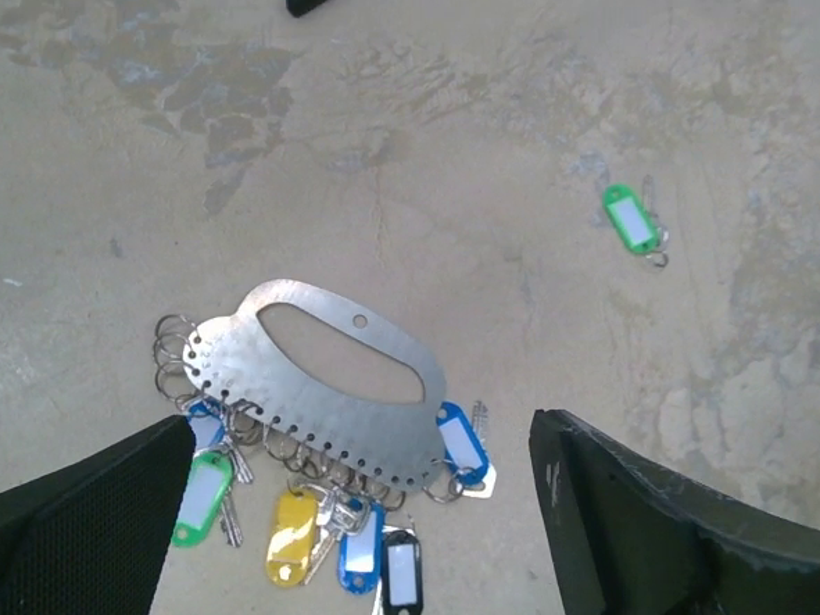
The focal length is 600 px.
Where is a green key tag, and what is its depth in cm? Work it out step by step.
Position in the image: (208, 478)
Endpoints: (190, 545), (217, 452)
Span in the image = √((217 - 190)² + (545 - 452)²) = 97 px
Real span ≈ 4.8 cm
Depth = focal length · real span / span in the image = 600 · 4.8 / 97 = 29.7 cm
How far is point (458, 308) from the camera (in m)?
0.36
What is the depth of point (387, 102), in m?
0.38
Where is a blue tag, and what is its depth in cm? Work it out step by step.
Position in the image: (466, 456)
Endpoints: (442, 405), (478, 483)
Span in the image = √((478 - 442)² + (483 - 405)²) = 86 px
Real span ≈ 4.7 cm
Depth = focal length · real span / span in the image = 600 · 4.7 / 86 = 32.8 cm
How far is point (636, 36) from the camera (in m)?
0.43
